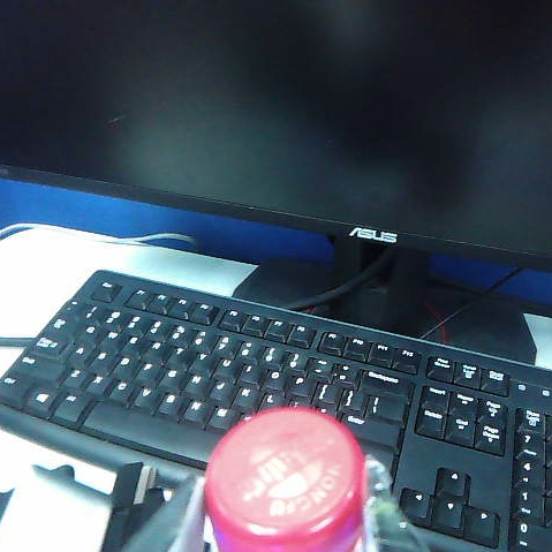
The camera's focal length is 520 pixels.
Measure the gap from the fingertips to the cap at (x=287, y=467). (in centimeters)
Approximately 0.3cm.

